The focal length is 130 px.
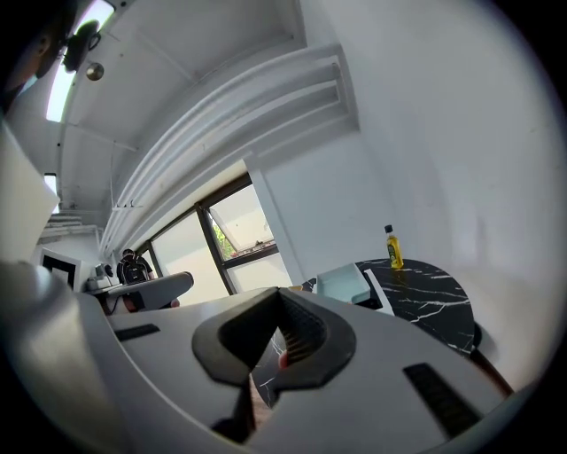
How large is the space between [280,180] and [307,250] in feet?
2.10

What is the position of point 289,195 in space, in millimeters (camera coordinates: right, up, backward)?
(61, 241, -1104)

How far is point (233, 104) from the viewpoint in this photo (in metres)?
0.75

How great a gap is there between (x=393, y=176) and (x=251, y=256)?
1555 mm

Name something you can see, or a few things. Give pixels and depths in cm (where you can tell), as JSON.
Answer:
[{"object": "table", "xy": [426, 298]}, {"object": "pan", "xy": [341, 282], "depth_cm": 45.9}]

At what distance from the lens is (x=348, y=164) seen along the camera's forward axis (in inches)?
37.99

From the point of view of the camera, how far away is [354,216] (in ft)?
3.25

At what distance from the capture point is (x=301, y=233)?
3.639 ft

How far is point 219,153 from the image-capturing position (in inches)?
46.90

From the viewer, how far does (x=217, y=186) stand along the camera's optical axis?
1.45m

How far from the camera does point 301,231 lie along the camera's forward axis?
43.61 inches

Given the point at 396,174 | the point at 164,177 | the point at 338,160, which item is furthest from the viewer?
the point at 164,177

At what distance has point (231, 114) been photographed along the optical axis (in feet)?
2.68

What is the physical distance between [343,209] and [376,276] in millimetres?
616

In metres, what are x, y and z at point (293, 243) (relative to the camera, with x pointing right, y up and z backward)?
(0.100, -0.164, -1.133)

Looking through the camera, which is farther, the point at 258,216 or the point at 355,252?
the point at 258,216

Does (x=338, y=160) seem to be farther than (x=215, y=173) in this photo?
No

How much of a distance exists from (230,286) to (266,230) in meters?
0.89
